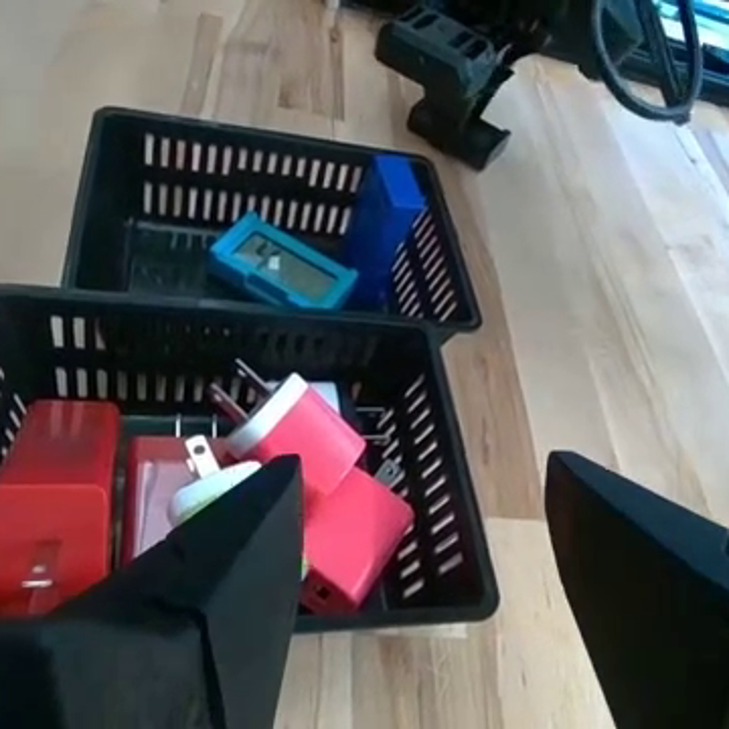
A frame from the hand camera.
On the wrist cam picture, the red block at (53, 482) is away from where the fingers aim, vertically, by 2.9 cm down.
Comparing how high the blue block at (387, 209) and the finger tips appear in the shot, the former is higher.
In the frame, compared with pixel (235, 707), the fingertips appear higher.
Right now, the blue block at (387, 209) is 18.9 cm from the gripper tips.
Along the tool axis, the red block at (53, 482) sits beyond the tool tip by 4.5 cm.
